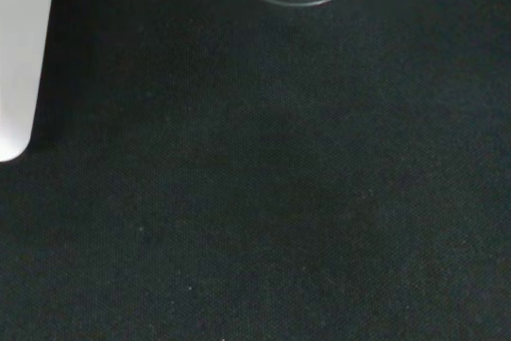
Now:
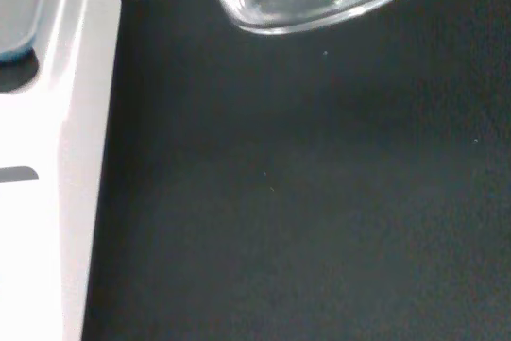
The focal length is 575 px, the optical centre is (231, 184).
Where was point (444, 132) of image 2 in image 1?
out of view
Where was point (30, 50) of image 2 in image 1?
out of view
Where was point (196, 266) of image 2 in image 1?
[208, 39]
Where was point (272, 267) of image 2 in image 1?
[314, 53]
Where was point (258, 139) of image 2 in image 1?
out of view
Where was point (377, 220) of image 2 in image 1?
out of view
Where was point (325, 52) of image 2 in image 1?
out of view
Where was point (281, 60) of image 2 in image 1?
out of view
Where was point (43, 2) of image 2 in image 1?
out of view
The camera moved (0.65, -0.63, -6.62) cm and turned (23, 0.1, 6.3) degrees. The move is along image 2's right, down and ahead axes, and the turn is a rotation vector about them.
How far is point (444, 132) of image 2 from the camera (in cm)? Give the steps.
Match in image 1: out of view, so can't triangulate
Depth by eye ~ 27.6 cm
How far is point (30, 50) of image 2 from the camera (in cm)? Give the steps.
Match in image 1: out of view, so can't triangulate
Depth by eye ~ 21.8 cm
